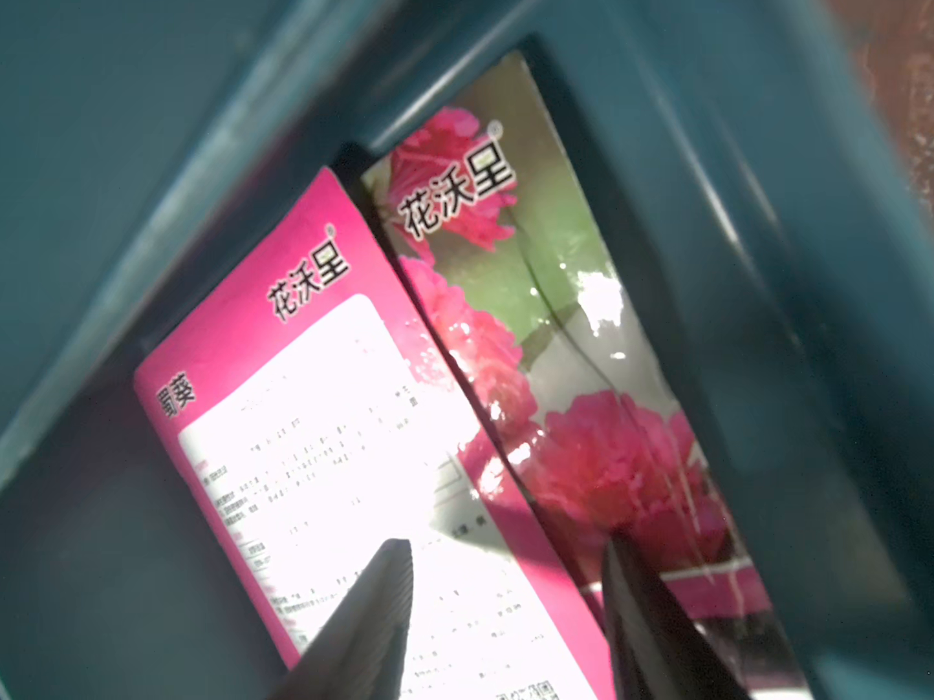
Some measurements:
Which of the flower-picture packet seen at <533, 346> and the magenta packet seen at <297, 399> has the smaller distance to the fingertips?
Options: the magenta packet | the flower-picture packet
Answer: the flower-picture packet
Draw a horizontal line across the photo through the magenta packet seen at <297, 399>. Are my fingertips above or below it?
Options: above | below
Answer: below
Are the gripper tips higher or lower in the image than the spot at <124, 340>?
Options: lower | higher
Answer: lower
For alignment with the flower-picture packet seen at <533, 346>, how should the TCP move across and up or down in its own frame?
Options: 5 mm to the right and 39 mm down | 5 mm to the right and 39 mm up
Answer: 5 mm to the right and 39 mm up
